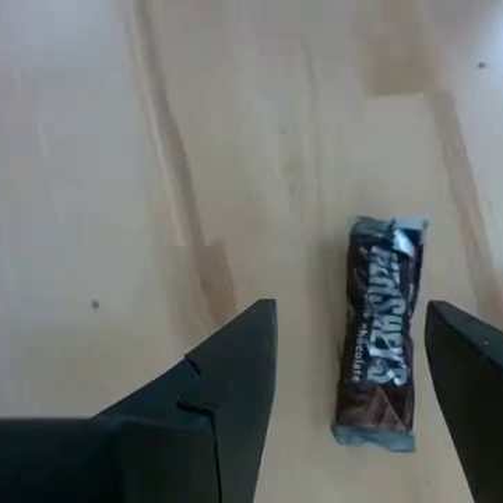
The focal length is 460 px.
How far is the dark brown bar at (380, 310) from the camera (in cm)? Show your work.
True size ≈ 7.8 cm
Endpoints: (373, 445), (385, 220)
Apparent size = √((385 - 373)² + (445 - 220)²) = 225 px
Depth = focal length · true size / apparent size = 460 · 7.8 / 225 = 15.9 cm
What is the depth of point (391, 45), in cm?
19.1
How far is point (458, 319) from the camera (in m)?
0.09
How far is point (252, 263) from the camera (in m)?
0.16
